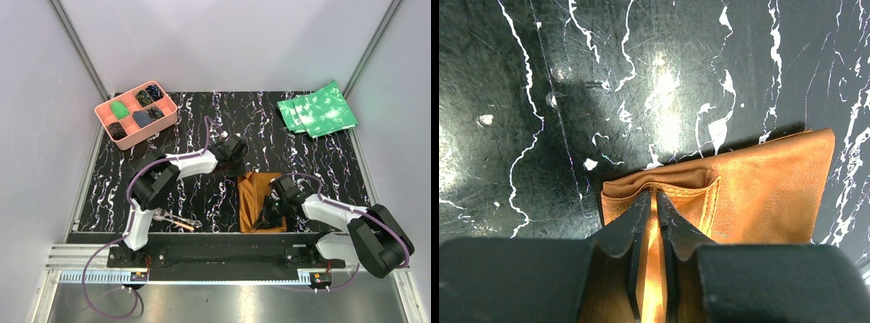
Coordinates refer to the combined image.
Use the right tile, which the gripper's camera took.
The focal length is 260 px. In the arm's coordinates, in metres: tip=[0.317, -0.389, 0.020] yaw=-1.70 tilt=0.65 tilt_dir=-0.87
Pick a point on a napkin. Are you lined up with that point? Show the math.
Napkin: at (763, 188)
Spot straight below the gripper: (652, 198)
Offset right in the picture ≈ 0.094 m
Offset up in the picture ≈ -0.016 m, after correcting for the viewing angle (in raw pixels, the point is above the landing spot)
Picture right, in the arm's axes = (cos(yaw), sin(yaw)) = (cos(-1.70), sin(-1.70)) = (-0.129, -0.992)
Picture up, in the arm's axes = (-sin(yaw), cos(yaw)) = (0.992, -0.129)
Move = offset right × picture right + offset up × picture up = 0.094 × (-0.129, -0.992) + (-0.016) × (0.992, -0.129) = (-0.028, -0.091) m
Goal = tip + move = (0.317, -0.389) + (-0.028, -0.091) = (0.289, -0.480) m
Distance to move = √((-0.028)² + (-0.091)²) = 0.095 m
Lined up (within 0.02 m)? 0.095 ≥ 0.02, so no
